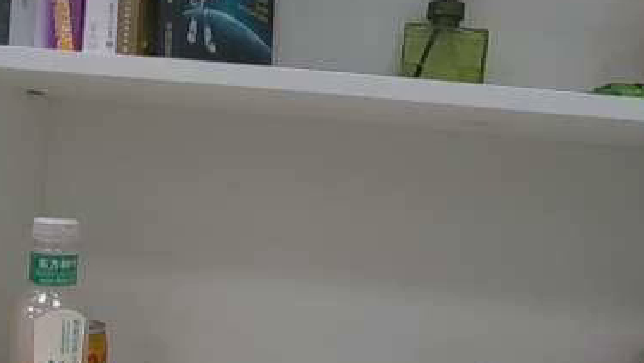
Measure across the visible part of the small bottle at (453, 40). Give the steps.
True span ≈ 8.5 cm
Endpoints: (405, 36), (487, 43)
Span in the image = sqrt((487 - 405)^2 + (43 - 36)^2) = 82 px
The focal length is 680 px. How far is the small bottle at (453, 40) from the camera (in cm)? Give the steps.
Distance from the camera = focal length * true span / span in the image = 680 * 8.5 / 82 = 70.5 cm
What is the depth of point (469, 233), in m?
0.762
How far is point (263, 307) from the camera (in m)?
0.783
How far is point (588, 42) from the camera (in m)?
0.741
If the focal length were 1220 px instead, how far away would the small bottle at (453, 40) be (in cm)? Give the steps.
Distance from the camera = focal length * true span / span in the image = 1220 * 8.5 / 82 = 126.5 cm
